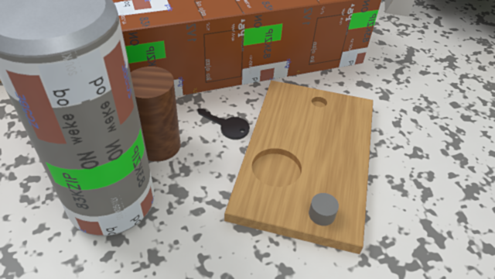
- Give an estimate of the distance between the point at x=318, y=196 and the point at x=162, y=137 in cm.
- 10.7 cm
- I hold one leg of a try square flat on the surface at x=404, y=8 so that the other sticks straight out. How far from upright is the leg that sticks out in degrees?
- 90°
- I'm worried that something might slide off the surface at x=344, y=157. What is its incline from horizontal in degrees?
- 0°
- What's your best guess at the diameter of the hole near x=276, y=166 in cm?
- 3.4 cm
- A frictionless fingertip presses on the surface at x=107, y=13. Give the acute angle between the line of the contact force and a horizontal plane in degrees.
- 46°
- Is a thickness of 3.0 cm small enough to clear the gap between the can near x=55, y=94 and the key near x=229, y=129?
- yes
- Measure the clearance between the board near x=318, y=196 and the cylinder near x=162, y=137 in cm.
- 4.8 cm
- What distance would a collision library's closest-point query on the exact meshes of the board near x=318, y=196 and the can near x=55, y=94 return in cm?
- 4.6 cm
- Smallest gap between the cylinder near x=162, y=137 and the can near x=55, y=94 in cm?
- 1.3 cm
